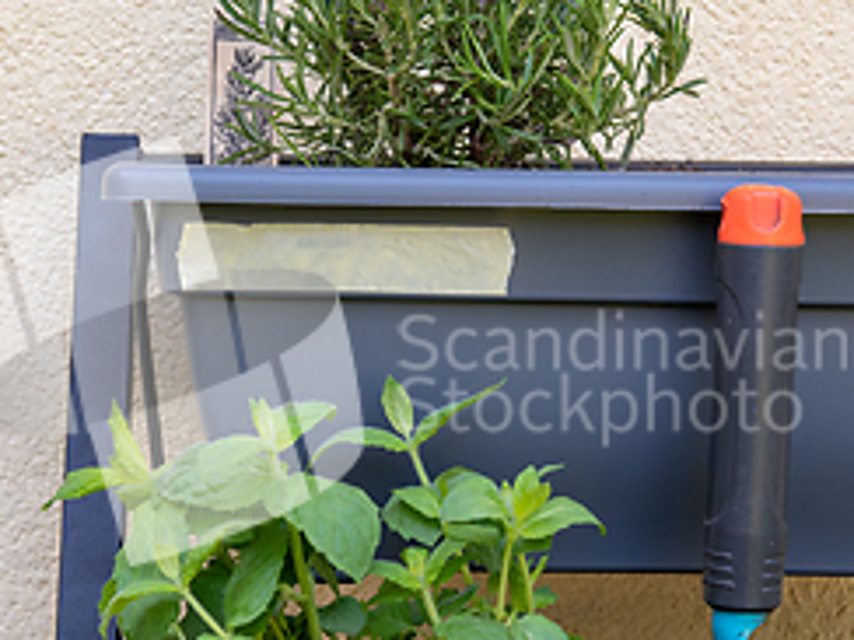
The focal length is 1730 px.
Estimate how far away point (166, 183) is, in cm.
58.4
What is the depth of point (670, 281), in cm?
60.1
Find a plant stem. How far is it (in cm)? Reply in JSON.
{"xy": [309, 610], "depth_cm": 57.8}
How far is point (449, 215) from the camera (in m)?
0.597
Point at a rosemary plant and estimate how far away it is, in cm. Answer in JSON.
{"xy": [453, 15], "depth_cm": 62.4}
